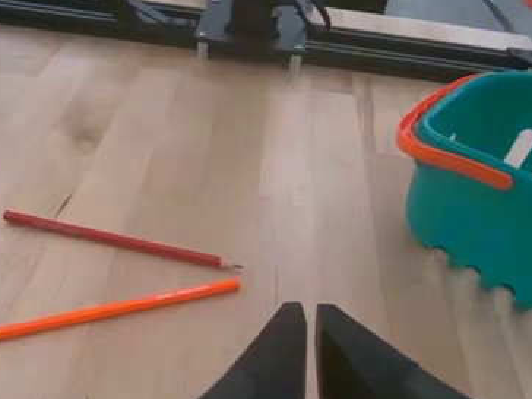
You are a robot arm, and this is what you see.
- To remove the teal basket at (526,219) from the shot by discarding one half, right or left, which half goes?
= right
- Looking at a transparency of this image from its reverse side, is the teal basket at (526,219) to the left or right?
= left
